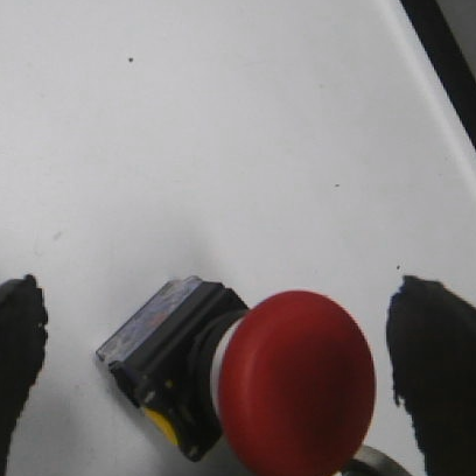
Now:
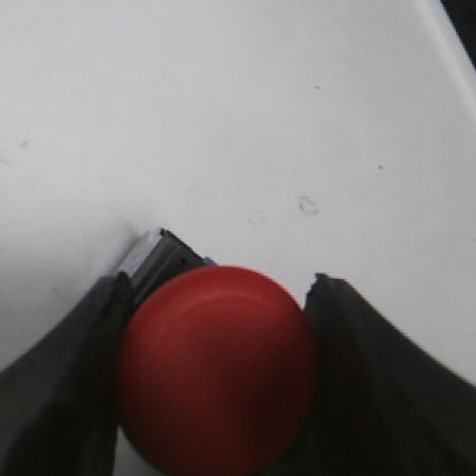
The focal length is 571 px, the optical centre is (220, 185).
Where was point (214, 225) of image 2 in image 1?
hidden
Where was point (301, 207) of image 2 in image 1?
hidden
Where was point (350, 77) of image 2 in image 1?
[370, 177]
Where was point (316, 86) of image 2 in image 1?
[338, 186]
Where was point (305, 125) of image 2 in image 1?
[326, 223]
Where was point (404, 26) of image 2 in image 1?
[421, 129]
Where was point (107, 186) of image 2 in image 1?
[135, 279]
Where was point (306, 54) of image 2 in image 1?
[329, 154]
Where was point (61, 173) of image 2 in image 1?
[92, 265]
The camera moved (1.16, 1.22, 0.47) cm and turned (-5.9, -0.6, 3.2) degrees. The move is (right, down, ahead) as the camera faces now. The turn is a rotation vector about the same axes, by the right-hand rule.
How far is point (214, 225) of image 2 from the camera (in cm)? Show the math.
In image 1: hidden, so can't triangulate
Estimated depth ≈ 19.8 cm
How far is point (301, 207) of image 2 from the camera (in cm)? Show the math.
In image 1: hidden, so can't triangulate
Estimated depth ≈ 21.6 cm
